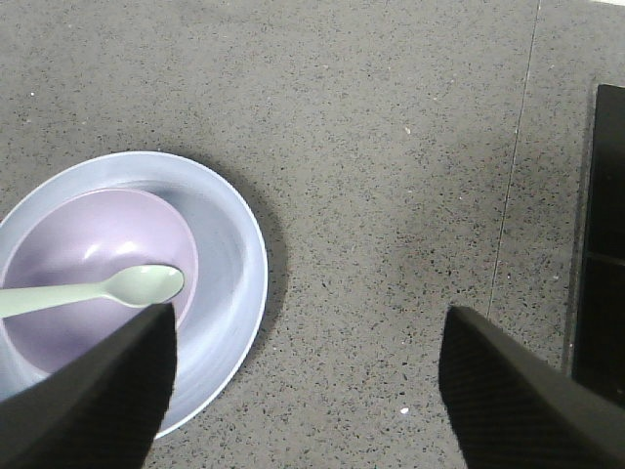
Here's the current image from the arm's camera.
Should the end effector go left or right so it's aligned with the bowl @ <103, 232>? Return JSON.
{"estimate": "left"}
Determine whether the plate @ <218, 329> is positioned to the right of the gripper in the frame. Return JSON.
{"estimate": false}
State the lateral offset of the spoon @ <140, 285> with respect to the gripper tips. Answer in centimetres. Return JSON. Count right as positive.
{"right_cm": -12.7}
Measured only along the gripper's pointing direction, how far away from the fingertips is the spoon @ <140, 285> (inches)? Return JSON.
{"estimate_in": 8.7}
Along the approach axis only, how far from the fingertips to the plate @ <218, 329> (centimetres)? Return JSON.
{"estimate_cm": 20.6}
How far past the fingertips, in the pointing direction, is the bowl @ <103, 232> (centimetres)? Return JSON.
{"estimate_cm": 25.1}
